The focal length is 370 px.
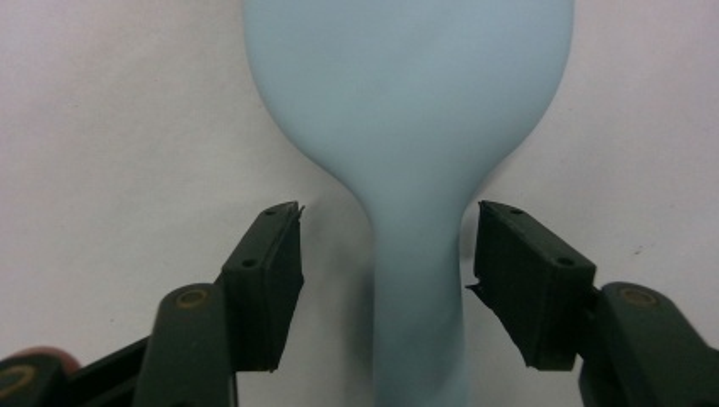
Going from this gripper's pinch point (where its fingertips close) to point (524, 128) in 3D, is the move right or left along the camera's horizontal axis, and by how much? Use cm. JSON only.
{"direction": "right", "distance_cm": 2.4}

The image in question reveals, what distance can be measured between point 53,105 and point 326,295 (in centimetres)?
10.2

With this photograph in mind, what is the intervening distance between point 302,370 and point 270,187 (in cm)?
5.9

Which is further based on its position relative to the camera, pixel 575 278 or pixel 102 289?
pixel 102 289

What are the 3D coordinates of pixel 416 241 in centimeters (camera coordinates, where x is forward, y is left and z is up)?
(7.8, -1.2, -0.8)

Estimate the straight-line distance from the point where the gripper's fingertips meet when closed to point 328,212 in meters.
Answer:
0.020

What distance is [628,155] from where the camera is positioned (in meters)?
0.114

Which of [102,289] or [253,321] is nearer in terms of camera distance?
[253,321]

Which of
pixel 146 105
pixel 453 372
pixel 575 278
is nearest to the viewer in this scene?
pixel 575 278

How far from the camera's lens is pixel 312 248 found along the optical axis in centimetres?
11.4

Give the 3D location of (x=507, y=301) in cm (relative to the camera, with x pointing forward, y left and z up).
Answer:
(7.7, -3.1, -2.0)

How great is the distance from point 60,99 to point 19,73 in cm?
1.4

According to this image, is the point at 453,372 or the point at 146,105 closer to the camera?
the point at 453,372

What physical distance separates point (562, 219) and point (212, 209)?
0.109 meters

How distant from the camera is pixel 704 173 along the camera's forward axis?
0.378 feet

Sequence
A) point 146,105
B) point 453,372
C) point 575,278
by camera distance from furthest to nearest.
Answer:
1. point 146,105
2. point 453,372
3. point 575,278

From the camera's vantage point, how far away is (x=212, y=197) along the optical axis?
113 mm

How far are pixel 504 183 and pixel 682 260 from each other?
63mm

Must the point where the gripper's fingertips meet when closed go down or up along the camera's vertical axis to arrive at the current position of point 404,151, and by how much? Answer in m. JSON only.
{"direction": "up", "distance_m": 0.018}

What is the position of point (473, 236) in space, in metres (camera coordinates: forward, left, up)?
(0.110, -0.034, -0.010)

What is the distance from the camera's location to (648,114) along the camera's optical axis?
11.4 centimetres

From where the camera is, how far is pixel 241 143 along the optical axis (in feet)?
0.370

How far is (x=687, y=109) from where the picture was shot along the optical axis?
11.4cm

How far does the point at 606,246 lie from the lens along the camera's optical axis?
0.116m

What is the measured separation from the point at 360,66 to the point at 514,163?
0.217 feet

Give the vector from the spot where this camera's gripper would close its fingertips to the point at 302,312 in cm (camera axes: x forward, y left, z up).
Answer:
(0.2, 2.7, -2.7)

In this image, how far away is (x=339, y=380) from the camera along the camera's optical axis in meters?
0.117
